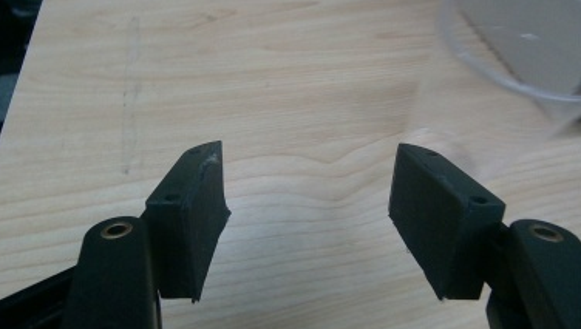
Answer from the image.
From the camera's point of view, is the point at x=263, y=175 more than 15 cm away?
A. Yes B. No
A.
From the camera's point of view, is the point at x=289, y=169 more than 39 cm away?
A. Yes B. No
B.
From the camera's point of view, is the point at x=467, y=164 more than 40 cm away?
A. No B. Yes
A.
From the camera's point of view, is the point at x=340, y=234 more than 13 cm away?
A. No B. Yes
B.
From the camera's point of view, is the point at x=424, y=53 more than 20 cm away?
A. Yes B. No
A.
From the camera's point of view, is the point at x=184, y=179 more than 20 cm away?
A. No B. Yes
A.
